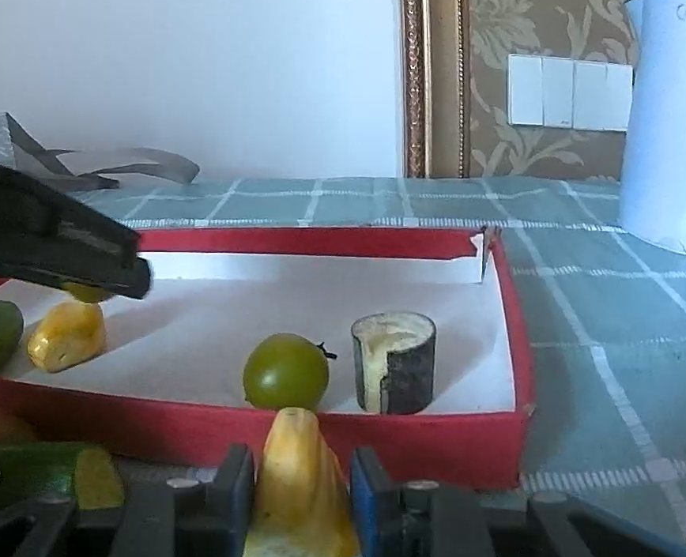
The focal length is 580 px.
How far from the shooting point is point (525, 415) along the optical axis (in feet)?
0.62

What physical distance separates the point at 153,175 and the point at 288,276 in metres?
0.36

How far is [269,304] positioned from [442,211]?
24.2cm

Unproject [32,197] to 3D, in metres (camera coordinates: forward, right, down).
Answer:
(0.146, -0.085, -0.023)

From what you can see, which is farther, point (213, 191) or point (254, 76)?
point (254, 76)

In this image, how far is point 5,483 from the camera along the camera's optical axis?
0.17m

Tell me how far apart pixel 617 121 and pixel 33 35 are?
33.42 inches

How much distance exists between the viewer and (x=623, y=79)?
0.68 metres

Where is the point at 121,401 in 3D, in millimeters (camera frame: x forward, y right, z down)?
(204, -82, 45)

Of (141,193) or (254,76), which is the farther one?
(254,76)

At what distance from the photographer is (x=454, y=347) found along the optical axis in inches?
11.66

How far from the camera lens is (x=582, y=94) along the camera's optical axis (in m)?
0.69

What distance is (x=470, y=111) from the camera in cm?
70.9

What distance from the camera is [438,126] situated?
71.0cm

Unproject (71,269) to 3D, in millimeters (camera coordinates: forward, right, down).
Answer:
(165, -82, -4)

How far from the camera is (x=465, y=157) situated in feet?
2.38

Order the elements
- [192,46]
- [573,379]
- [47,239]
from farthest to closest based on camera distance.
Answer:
[192,46] > [573,379] > [47,239]

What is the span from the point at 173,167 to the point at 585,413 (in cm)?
54.3

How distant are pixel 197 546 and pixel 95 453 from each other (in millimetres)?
119

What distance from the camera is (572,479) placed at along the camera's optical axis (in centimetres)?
20.7

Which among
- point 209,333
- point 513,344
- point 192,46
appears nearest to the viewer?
point 513,344

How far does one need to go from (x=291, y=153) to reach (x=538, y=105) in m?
0.35

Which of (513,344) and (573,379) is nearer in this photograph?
(513,344)
